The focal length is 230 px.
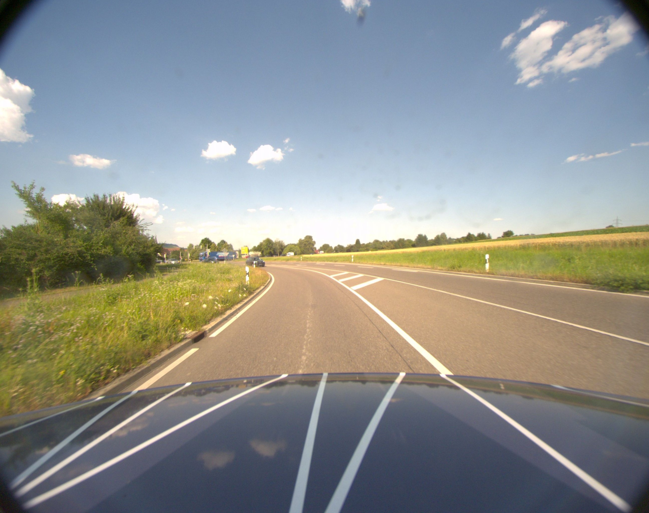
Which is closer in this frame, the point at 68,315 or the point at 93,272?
the point at 68,315

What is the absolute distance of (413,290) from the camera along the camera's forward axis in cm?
945

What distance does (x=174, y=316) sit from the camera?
18.6ft

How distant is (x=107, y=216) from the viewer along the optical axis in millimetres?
26031

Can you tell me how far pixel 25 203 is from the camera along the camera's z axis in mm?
11082

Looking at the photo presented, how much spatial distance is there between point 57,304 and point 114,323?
156 inches

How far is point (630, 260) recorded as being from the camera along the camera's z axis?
9.73 meters

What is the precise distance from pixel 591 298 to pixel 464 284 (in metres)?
3.96

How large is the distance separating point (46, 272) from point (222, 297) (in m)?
9.39

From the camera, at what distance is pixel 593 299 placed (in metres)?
6.49

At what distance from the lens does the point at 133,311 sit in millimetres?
5632

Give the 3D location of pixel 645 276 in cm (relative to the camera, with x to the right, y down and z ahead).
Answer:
(1079, 58, 769)

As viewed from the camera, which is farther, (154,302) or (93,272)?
(93,272)

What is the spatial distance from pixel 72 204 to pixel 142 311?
54.8 ft

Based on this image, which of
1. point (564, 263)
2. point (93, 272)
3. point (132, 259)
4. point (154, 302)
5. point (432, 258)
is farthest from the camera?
point (432, 258)

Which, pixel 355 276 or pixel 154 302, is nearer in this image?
pixel 154 302

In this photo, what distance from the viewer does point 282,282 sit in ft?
49.0

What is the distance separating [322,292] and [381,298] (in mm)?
2916

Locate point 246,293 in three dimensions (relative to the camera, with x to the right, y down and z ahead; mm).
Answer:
(-3004, 1309, 8662)

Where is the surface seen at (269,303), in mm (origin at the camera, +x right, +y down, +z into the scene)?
(-2034, 1609, 8170)

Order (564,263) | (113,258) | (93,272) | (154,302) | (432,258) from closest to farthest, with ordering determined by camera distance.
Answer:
(154,302), (564,263), (93,272), (113,258), (432,258)

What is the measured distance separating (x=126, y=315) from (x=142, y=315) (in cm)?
37

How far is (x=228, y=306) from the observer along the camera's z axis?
6977 mm
